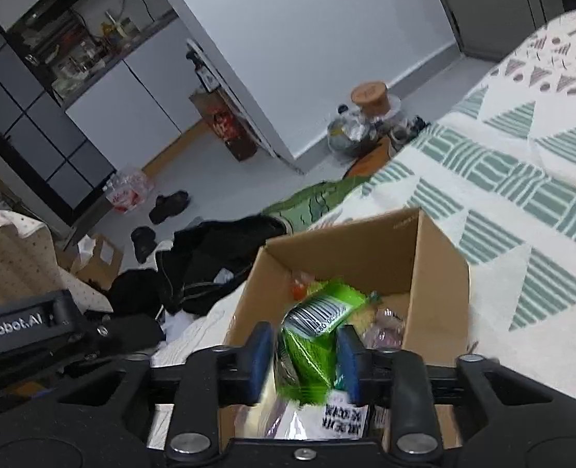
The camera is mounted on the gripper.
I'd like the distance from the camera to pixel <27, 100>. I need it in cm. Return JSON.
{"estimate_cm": 224.5}
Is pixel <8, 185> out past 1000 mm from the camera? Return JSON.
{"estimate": true}
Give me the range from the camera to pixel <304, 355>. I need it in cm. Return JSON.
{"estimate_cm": 13.0}
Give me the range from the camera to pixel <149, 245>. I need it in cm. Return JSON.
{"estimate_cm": 164.2}
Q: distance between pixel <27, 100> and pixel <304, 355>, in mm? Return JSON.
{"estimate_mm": 3033}
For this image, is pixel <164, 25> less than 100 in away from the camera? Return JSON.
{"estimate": true}
